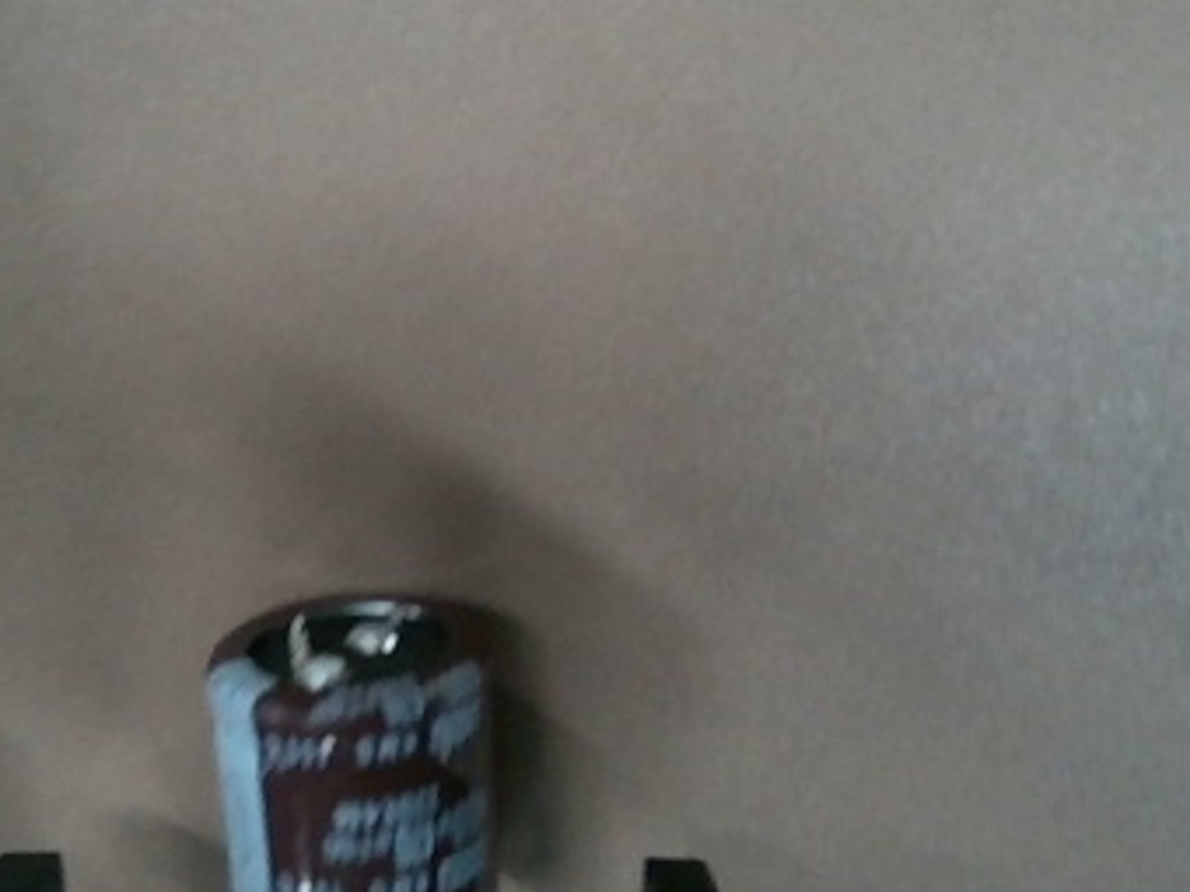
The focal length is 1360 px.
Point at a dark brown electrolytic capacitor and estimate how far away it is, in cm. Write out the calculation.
Pixel: (365, 837)
Edge pixels: (229, 849), (495, 843)
Size in the image = √((495 − 229)² + (849 − 843)²) = 266 px
Physical size ≈ 2.8 cm
Distance = focal length × physical size / size in the image = 1360 × 2.8 / 266 = 14.3 cm
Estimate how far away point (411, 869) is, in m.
0.138
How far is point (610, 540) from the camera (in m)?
0.154
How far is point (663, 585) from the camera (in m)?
0.155
